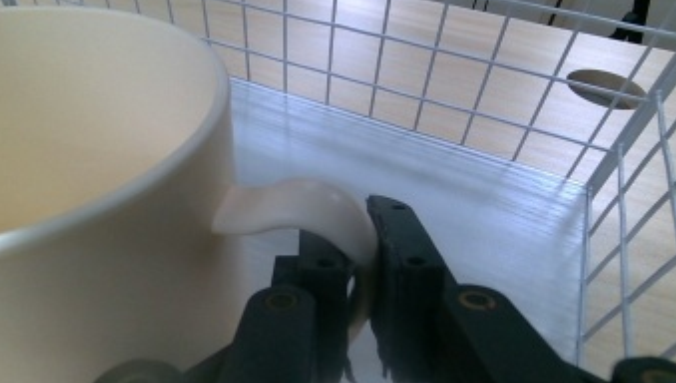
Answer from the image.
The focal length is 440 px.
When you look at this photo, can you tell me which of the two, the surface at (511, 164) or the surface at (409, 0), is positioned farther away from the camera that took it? The surface at (409, 0).
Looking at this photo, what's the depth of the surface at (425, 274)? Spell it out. Eight centimetres.
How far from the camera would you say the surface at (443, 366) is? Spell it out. Seven centimetres.
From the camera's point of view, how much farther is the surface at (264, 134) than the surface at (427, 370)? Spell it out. Fifteen centimetres.
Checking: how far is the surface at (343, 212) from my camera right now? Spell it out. Eight centimetres.
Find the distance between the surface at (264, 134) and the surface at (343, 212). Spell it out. Fifteen centimetres.
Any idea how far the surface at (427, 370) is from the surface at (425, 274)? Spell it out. Two centimetres.
